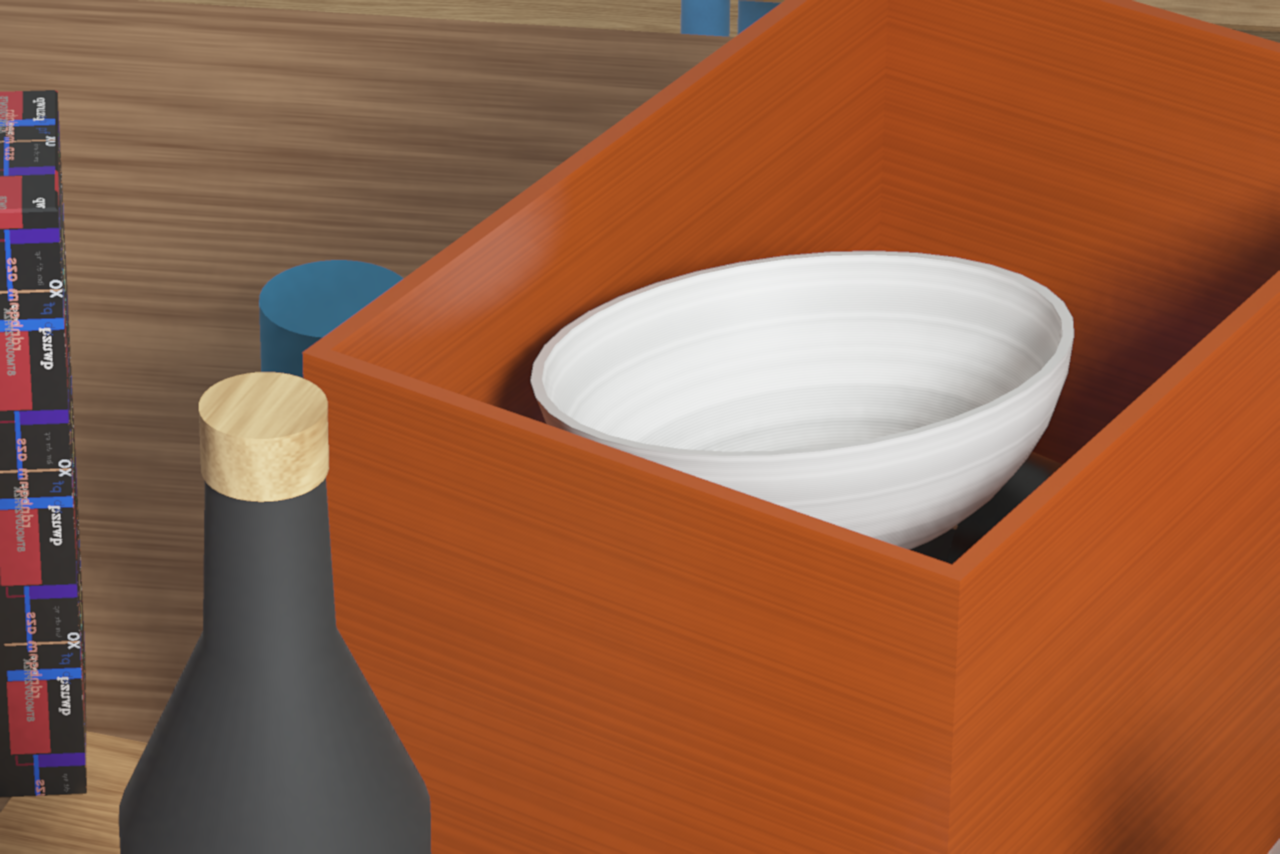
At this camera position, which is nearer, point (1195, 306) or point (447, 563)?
point (447, 563)

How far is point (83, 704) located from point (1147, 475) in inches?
14.73

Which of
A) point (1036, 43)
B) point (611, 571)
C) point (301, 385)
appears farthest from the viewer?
point (1036, 43)

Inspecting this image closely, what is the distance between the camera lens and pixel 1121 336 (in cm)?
175.4

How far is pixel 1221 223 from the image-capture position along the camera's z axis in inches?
67.49

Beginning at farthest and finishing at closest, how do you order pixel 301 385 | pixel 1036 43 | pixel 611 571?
pixel 1036 43 > pixel 611 571 > pixel 301 385

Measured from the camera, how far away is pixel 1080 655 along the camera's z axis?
59.60 inches

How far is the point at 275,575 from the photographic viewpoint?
1356mm

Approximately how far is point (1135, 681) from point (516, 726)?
0.17 m

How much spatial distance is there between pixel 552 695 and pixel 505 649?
0.057 ft

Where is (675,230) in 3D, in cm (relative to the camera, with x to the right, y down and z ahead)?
(1.0, -5.7, 167.3)

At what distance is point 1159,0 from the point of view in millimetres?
3214

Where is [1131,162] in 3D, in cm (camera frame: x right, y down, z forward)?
(14.6, -7.9, 172.3)

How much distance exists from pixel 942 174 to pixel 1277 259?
0.11 metres

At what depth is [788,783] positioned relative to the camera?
1.50 meters

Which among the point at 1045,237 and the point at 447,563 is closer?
the point at 447,563

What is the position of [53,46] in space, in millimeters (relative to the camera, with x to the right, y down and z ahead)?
(-217, -141, 2145)

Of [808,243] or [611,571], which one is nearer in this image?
[611,571]

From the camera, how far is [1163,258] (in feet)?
5.68

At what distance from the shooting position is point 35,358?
1653 mm

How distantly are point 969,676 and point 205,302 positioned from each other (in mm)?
587

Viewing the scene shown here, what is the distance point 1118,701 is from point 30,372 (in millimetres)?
333

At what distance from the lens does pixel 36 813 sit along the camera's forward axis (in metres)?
1.73
